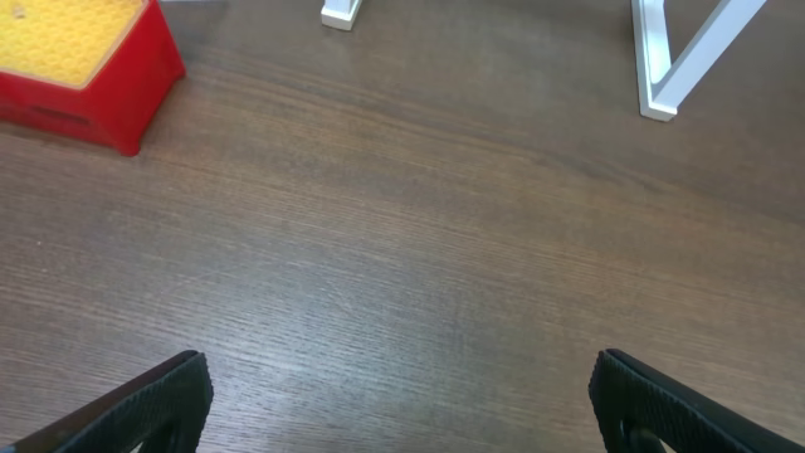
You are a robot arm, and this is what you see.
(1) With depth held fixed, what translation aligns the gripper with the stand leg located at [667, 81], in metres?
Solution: Right by 0.214 metres, up by 0.022 metres
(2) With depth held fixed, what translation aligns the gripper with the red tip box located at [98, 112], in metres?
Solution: Left by 0.175 metres, up by 0.022 metres
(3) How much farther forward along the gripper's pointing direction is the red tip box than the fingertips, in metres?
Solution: Approximately 0.161 metres
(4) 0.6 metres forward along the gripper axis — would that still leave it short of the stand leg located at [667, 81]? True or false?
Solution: False
